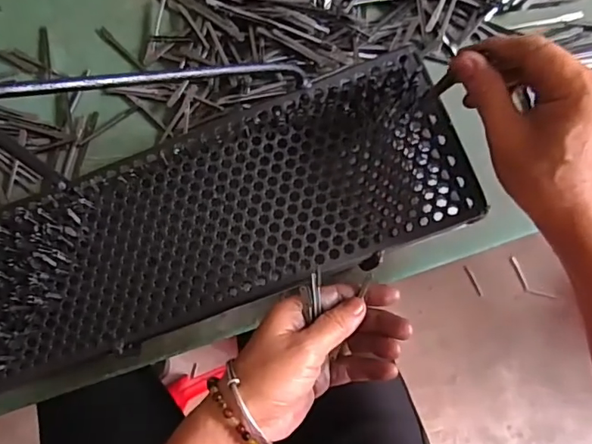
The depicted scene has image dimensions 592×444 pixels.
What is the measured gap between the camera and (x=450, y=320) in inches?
41.47

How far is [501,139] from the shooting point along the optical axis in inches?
13.32

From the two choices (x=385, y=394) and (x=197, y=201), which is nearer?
(x=197, y=201)

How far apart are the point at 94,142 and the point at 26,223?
0.128 meters

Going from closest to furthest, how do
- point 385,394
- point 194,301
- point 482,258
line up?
point 194,301, point 385,394, point 482,258

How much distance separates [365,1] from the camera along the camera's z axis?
19.23 inches

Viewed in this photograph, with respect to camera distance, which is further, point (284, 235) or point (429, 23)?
point (429, 23)

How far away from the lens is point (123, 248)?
14.76 inches

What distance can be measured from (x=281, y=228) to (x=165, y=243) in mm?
91

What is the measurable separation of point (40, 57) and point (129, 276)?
258mm

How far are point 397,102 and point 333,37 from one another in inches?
4.27

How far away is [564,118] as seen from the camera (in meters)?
0.315

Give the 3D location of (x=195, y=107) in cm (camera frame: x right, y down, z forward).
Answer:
(-9.7, -10.6, 46.2)

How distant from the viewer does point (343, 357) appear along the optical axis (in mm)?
347

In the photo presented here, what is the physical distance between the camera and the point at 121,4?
0.486 metres

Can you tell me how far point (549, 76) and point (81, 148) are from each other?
1.232 ft

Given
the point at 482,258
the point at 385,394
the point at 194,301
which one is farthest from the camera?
the point at 482,258

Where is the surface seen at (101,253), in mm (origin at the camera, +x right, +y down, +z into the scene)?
(-157, 26, 374)

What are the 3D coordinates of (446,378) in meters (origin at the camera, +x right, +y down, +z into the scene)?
(0.298, 0.324, 1.034)

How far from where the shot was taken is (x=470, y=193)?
0.394 meters

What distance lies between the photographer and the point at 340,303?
34.1cm

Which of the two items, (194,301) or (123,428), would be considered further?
(123,428)

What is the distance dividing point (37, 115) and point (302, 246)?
0.980 ft
